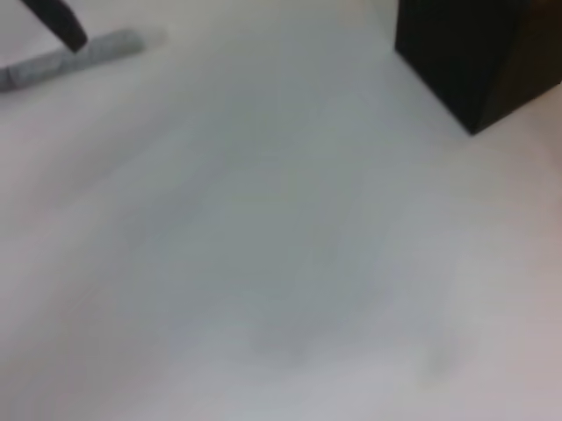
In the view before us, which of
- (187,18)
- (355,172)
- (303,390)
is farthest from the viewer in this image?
(187,18)

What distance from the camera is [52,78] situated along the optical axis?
1.082ft

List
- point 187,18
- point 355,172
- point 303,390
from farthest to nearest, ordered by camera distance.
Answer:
point 187,18 > point 355,172 > point 303,390

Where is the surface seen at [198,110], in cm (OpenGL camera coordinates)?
(-5.2, 6.0, -31.4)

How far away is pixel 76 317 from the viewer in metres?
0.282

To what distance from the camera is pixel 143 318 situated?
27.7 centimetres

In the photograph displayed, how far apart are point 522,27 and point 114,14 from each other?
0.253m

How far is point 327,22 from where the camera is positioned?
1.060 ft

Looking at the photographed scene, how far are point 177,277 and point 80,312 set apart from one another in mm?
54

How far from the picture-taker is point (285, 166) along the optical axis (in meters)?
0.295

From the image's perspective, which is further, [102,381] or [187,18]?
[187,18]

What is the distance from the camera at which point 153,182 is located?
0.302 m

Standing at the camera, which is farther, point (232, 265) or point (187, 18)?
point (187, 18)

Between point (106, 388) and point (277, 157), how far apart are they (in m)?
0.149

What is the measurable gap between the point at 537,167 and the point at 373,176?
0.083 metres

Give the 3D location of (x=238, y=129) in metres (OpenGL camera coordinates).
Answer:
(-0.028, 0.048, -0.306)

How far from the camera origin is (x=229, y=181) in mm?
296

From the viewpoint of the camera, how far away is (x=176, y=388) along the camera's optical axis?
0.264m

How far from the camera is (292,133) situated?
0.301m

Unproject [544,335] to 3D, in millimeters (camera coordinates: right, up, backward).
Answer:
(118, -57, -246)

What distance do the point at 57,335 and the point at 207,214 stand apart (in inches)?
3.92

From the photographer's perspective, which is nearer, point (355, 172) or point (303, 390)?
point (303, 390)

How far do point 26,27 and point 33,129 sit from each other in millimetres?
78
